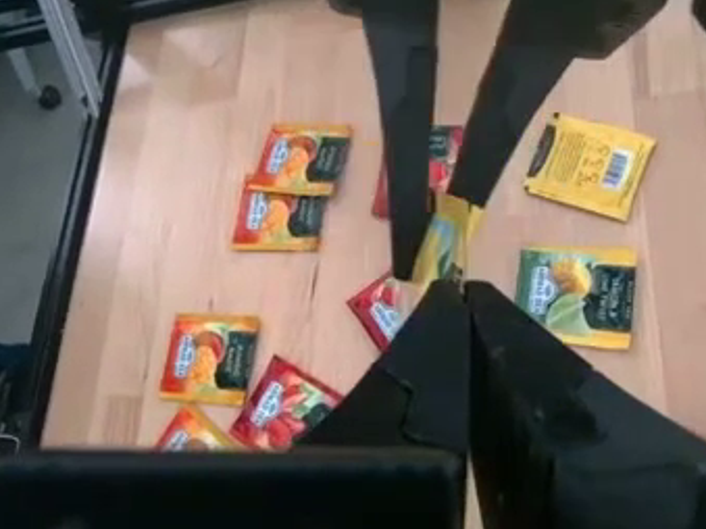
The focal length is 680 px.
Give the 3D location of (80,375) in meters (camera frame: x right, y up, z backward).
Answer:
(-0.220, -0.089, -0.568)

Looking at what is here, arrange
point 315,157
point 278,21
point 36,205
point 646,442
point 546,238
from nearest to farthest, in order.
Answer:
1. point 646,442
2. point 546,238
3. point 315,157
4. point 278,21
5. point 36,205

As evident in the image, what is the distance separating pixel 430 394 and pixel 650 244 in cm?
40.4

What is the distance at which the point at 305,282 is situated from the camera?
0.518 metres

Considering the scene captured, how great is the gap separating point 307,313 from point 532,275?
0.548 ft

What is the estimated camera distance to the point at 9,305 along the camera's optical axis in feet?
5.969

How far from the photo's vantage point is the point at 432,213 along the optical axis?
15.1 cm

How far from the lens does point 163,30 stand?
2.193ft

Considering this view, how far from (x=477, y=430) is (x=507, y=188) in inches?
16.20

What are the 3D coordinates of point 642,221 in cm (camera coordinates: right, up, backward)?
(19.3, 2.9, -43.7)

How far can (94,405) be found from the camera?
553mm

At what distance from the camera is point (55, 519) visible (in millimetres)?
37

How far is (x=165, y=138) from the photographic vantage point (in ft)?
2.030

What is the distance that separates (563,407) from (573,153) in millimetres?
428

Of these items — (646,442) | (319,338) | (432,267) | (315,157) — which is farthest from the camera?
(315,157)

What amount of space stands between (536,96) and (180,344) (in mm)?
441

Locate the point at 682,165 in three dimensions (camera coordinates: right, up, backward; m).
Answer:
(0.222, 0.067, -0.438)

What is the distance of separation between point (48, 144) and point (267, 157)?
64.57 inches

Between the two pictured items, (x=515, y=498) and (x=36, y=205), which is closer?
(x=515, y=498)

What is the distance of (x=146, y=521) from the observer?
0.036 metres

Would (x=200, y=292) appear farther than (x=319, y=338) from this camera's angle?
Yes

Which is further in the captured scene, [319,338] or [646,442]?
[319,338]

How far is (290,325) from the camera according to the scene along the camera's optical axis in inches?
20.08
